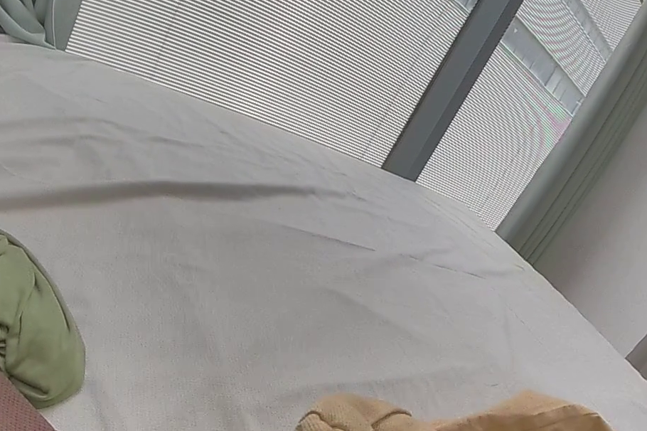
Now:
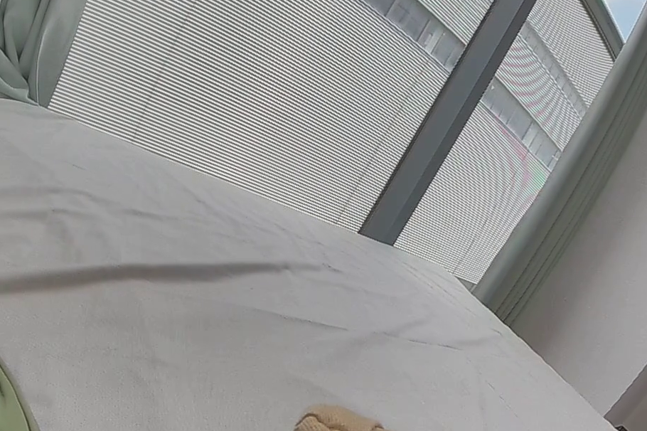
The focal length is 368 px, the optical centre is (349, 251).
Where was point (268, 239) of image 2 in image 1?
[293, 167]
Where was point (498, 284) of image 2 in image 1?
[519, 225]
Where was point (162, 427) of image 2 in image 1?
[198, 325]
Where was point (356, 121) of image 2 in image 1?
[377, 55]
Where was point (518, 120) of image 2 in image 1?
[541, 64]
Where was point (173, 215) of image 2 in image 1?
[198, 143]
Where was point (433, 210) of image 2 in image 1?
[456, 146]
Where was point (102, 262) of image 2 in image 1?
[133, 181]
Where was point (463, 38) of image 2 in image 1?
out of view
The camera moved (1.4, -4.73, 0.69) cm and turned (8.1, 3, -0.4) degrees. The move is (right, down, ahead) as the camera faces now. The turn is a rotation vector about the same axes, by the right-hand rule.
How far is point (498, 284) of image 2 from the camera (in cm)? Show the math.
In image 1: (519, 225)
Lens distortion: too large to triangulate
Depth ≈ 185.5 cm
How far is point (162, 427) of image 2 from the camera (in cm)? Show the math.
In image 1: (198, 325)
Lens distortion: too large to triangulate
Depth ≈ 29.0 cm
